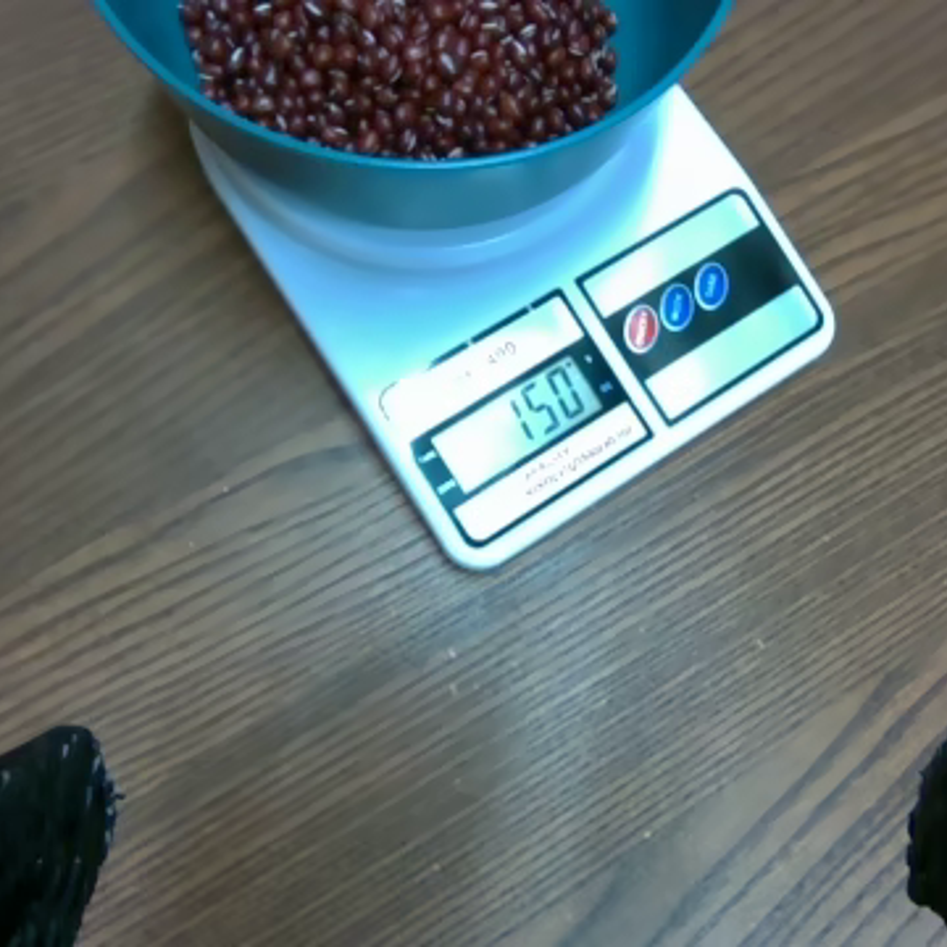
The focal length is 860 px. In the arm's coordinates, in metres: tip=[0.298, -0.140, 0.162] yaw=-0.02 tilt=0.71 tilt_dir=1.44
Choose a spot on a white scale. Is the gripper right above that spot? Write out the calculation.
White scale: pixel (545, 340)
Spot straight below the gripper: (471, 725)
Offset right in the picture ≈ 0.020 m
Offset up in the picture ≈ 0.117 m
Picture right, in the arm's axes = (cos(yaw), sin(yaw)) = (cos(-0.02), sin(-0.02)) = (1.000, -0.020)
Picture up, in the arm's axes = (-sin(yaw), cos(yaw)) = (0.020, 1.000)
Move = offset right × picture right + offset up × picture up = 0.020 × (1.000, -0.020) + 0.117 × (0.020, 1.000) = (0.022, 0.117) m
New position = tip + move = (0.298, -0.140) + (0.022, 0.117) = (0.320, -0.023) m
Distance to move = √(0.022² + 0.117²) = 0.119 m
Lined up (within 0.02 m)? 0.119 ≥ 0.02, so no
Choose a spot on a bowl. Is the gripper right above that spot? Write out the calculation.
Bowl: pixel (388, 193)
Spot straight below the gripper: (471, 725)
Offset right in the picture ≈ -0.027 m
Offset up in the picture ≈ 0.126 m
Picture right, in the arm's axes = (cos(yaw), sin(yaw)) = (cos(-0.02), sin(-0.02)) = (1.000, -0.020)
Picture up, in the arm's axes = (-sin(yaw), cos(yaw)) = (0.020, 1.000)
Move = offset right × picture right + offset up × picture up = -0.027 × (1.000, -0.020) + 0.126 × (0.020, 1.000) = (-0.024, 0.127) m
New position = tip + move = (0.298, -0.140) + (-0.024, 0.127) = (0.274, -0.013) m
Distance to move = √((-0.024)² + 0.127²) = 0.129 m
Lined up (within 0.02 m)? 0.129 ≥ 0.02, so no
